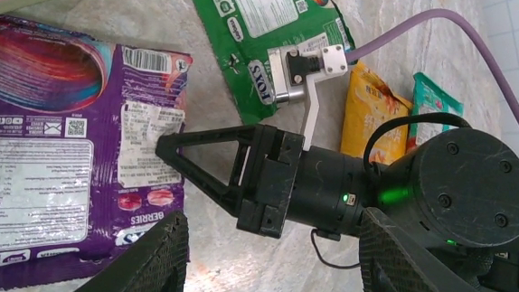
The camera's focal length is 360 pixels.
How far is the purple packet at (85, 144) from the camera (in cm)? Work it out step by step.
Real span: about 15.2 cm
Edges: (81, 276), (89, 37)
Apparent span = sqrt((89 - 81)^2 + (276 - 37)^2) = 239 px
Distance from the camera = focal length * real span / apparent span = 360 * 15.2 / 239 = 22.9 cm
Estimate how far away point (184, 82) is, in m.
0.275
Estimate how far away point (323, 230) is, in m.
0.244
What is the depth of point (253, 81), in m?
0.330
